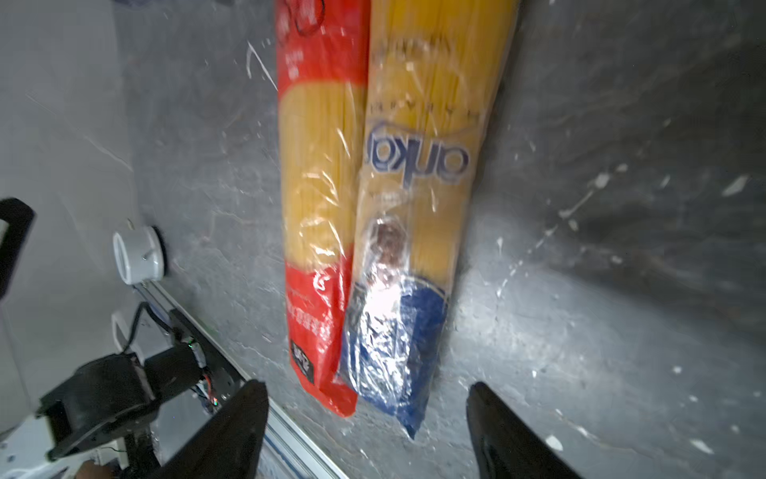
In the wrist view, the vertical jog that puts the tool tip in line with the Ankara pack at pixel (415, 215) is 1.5 inches up.
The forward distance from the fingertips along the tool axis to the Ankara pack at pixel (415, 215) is 2.5 inches.
